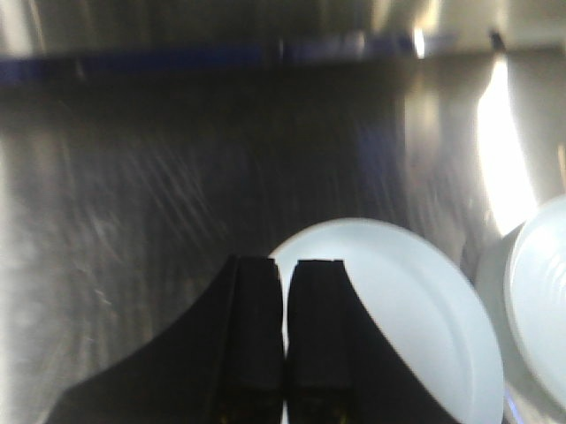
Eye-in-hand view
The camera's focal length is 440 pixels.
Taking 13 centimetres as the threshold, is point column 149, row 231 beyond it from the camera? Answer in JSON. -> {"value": true}
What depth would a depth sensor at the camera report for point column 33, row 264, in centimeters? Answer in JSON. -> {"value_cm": 27.8}
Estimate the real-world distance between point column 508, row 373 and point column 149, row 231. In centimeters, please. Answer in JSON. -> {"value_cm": 26.8}
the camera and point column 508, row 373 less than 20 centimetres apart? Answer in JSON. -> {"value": false}
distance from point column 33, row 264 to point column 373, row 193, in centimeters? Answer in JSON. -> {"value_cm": 24.4}
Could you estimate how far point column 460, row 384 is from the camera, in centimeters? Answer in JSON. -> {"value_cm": 30.1}
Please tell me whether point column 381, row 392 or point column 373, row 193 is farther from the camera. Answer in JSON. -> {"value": "point column 373, row 193"}
